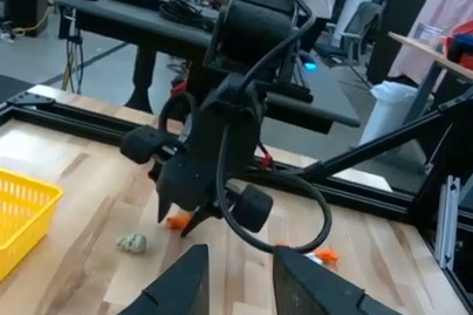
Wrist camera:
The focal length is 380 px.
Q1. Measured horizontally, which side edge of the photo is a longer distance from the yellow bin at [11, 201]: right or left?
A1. right

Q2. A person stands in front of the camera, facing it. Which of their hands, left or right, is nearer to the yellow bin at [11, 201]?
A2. right

